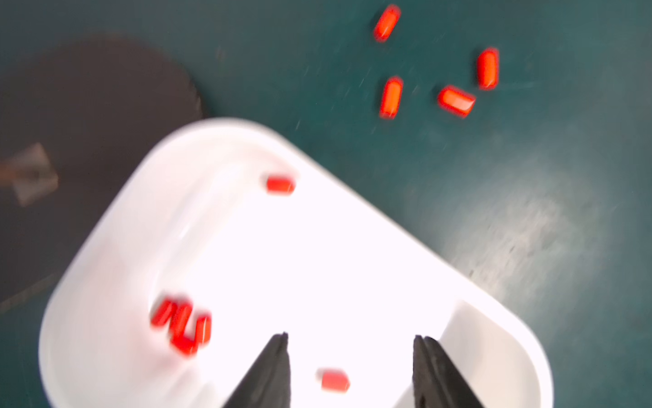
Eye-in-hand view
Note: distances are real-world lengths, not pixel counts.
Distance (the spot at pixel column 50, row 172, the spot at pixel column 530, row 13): 328 millimeters
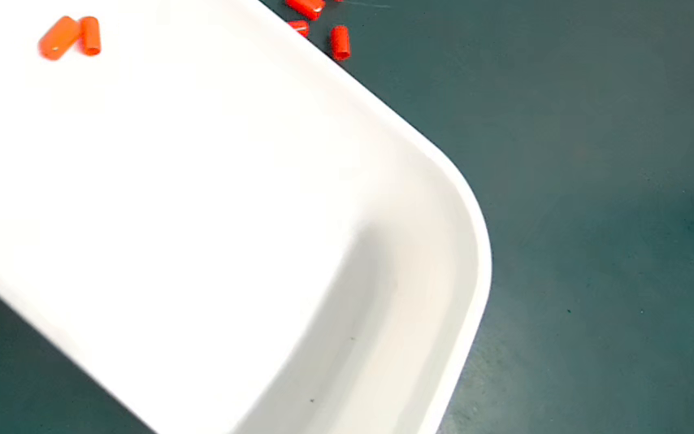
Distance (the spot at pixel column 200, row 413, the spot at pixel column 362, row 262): 111 millimeters
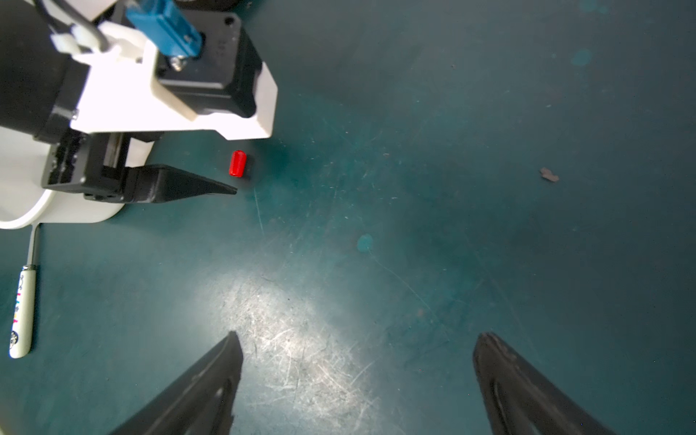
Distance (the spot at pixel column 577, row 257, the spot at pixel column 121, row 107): 295 millimeters
